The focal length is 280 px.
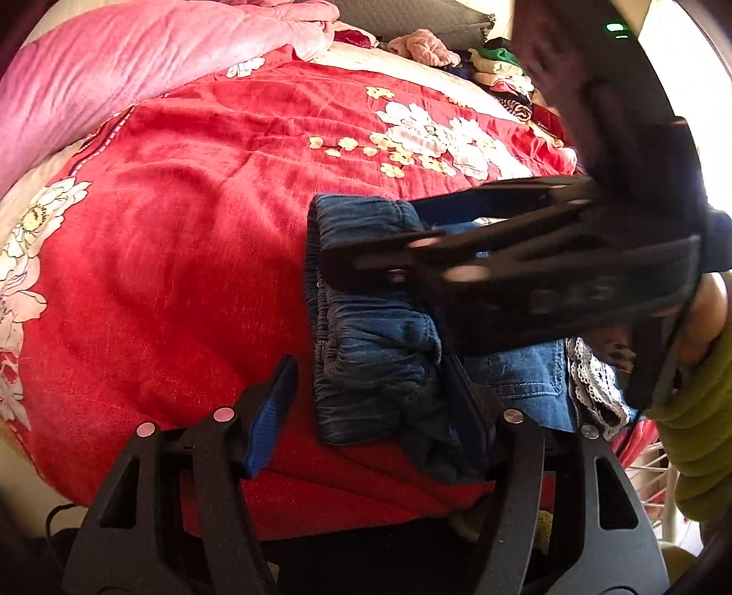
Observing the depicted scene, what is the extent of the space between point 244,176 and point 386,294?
147 millimetres

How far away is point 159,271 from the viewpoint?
12.2 centimetres

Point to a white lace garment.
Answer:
[595,385]

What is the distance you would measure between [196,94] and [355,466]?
1.228 ft

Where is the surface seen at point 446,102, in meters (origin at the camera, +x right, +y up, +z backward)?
(0.162, 0.380, -0.455)

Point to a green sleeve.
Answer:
(696,440)

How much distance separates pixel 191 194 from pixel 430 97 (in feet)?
1.610

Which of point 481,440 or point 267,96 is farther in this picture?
point 267,96

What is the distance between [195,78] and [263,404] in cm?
48.6

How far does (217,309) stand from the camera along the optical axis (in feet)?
0.400

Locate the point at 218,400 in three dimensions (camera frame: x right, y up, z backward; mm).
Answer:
(-61, -44, -99)

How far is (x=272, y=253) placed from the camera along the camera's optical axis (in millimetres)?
144

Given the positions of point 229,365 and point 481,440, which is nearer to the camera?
point 481,440

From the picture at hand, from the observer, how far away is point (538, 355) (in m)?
0.150

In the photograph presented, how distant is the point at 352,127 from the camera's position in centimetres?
26.3

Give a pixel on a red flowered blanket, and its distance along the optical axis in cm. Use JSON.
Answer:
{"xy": [183, 229], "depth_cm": 13.9}

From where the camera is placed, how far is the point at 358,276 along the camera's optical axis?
0.101 metres

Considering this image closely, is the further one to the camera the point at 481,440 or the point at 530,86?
the point at 530,86

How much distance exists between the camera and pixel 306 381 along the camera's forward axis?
4.54 inches

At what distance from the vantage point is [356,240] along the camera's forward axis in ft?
0.369
